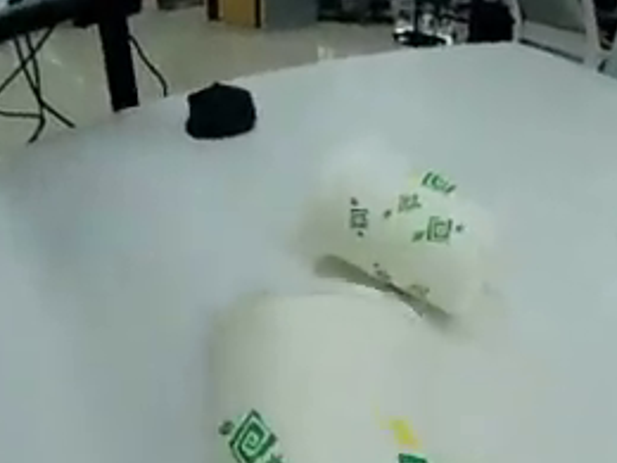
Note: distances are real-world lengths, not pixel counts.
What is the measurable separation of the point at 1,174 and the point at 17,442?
1.017 ft

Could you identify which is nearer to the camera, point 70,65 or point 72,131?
point 72,131

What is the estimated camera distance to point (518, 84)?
0.637m

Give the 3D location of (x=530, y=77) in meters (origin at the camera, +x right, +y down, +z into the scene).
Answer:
(0.330, -0.242, 0.679)

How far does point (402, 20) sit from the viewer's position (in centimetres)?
455.1

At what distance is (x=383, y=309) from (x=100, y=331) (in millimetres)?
165

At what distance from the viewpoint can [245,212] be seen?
0.323 metres

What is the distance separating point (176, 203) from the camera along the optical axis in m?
0.334

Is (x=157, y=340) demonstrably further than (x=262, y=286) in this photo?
No

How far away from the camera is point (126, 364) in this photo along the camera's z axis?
212mm

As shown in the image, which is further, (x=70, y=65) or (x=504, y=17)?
(x=70, y=65)

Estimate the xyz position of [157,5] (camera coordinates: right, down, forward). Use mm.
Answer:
(-1813, -2822, 5513)

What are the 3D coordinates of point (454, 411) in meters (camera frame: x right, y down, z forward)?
(0.061, 0.074, 0.192)

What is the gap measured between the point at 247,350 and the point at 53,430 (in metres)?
0.124

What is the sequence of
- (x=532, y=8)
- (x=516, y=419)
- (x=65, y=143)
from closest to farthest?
1. (x=516, y=419)
2. (x=65, y=143)
3. (x=532, y=8)

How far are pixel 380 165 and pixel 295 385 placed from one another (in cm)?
15.9

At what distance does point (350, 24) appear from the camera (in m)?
4.843

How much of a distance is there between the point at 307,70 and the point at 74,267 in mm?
435

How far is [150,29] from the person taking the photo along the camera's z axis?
5.042m

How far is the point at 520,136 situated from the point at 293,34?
430.3cm

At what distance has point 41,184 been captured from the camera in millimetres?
372

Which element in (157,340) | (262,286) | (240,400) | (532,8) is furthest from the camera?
(532,8)

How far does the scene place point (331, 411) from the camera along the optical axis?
0.101 m
